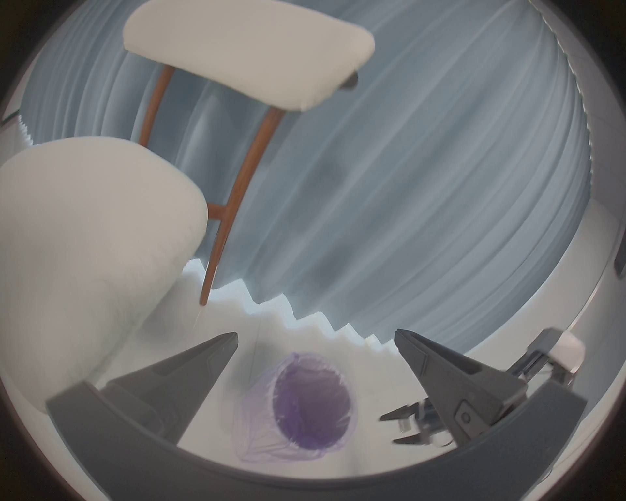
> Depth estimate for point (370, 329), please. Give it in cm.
77.6 centimeters
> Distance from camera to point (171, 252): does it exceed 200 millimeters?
no
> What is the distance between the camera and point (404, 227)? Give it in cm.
44.5 centimeters
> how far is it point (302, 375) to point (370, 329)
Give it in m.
0.545 meters
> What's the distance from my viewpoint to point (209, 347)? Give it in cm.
6.8 centimeters
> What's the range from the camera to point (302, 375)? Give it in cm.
34.2 centimeters
